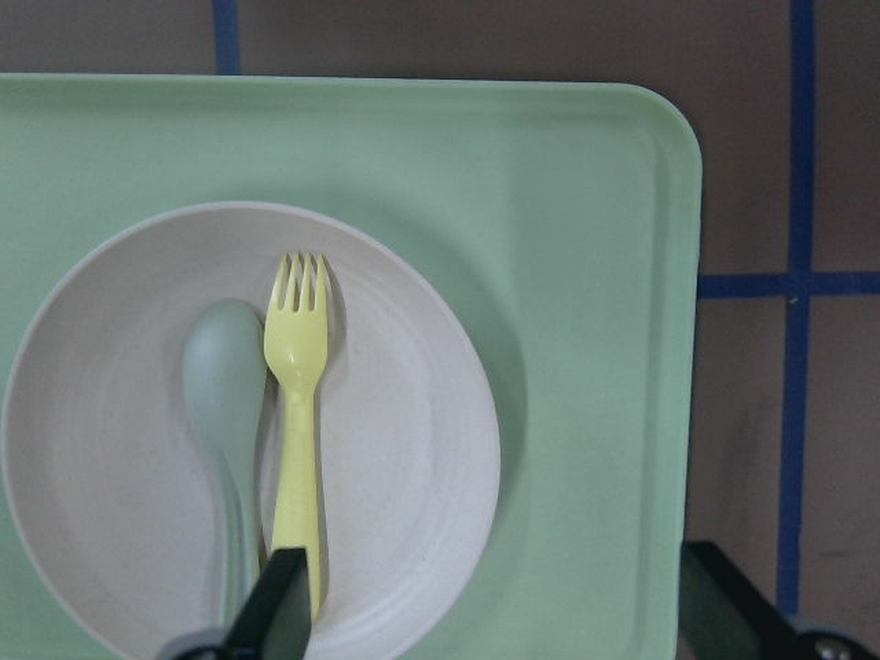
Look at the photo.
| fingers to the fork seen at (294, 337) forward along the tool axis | 101 millimetres |
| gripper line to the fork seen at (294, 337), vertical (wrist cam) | up 45 millimetres |
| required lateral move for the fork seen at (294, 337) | left |
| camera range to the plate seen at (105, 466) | 275 millimetres |
